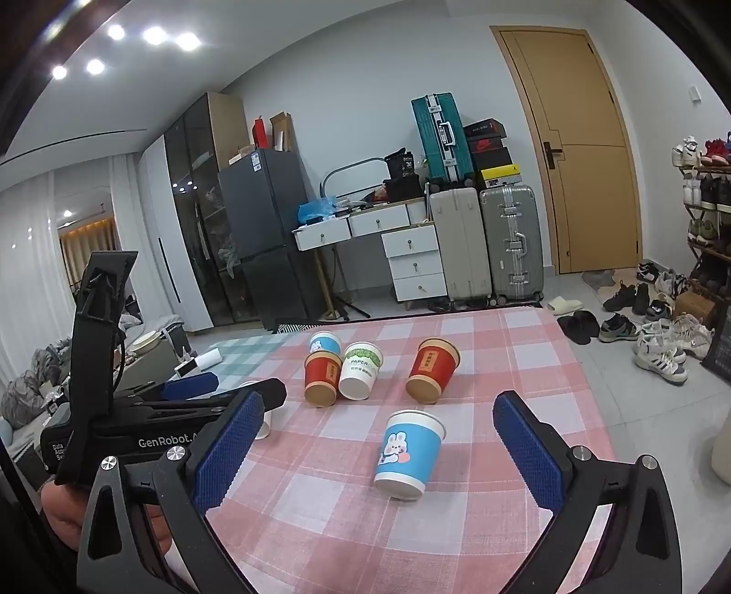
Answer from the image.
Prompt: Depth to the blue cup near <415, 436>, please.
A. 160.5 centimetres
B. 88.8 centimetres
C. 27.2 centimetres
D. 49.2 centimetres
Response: C.

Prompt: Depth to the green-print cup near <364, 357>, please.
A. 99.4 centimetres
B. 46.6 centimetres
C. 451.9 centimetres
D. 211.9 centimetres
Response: B.

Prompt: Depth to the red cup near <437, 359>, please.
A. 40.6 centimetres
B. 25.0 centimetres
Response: A.

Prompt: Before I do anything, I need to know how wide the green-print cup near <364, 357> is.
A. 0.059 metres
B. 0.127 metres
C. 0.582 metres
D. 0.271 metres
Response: A.

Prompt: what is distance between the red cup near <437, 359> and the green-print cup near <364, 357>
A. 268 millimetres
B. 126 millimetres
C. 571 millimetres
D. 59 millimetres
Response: B.

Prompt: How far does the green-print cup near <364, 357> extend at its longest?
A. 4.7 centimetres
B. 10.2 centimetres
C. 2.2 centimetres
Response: B.

